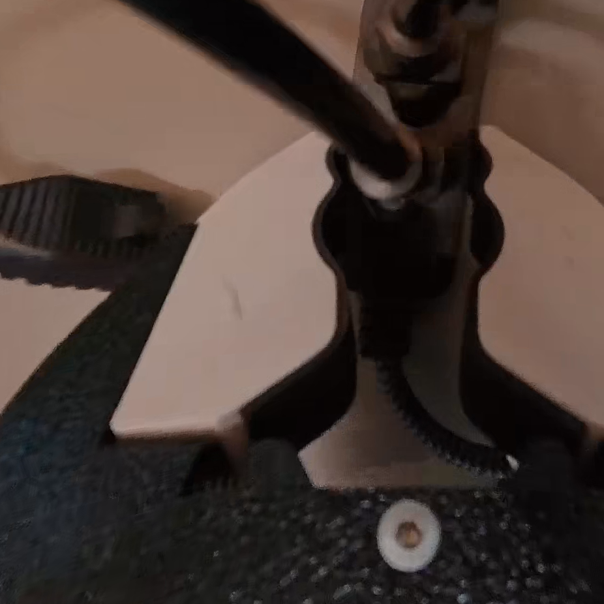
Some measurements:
Find the depth of pixel (115, 281). 17.5 centimetres
checking depth order, pixel (417, 257) or pixel (415, 18) nearer the camera? pixel (415, 18)
Please compare pixel (525, 236) and pixel (385, 292) and say which is nearer to the camera. pixel (525, 236)
How far off is pixel (273, 215) from whoever took this picture? 9.7 centimetres
What's the camera depth reading for pixel (462, 384)? 8.1 centimetres
